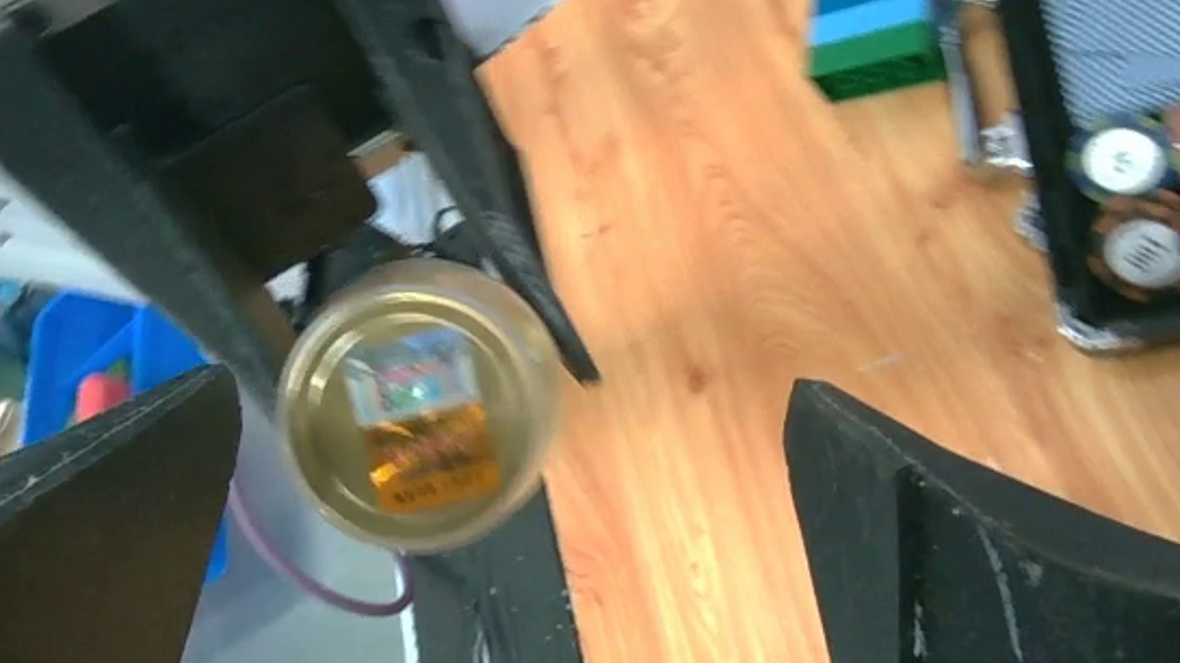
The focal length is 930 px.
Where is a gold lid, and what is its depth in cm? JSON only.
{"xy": [416, 408], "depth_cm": 14.1}
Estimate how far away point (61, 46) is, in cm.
18.6
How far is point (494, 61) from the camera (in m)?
0.750
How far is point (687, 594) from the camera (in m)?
0.480
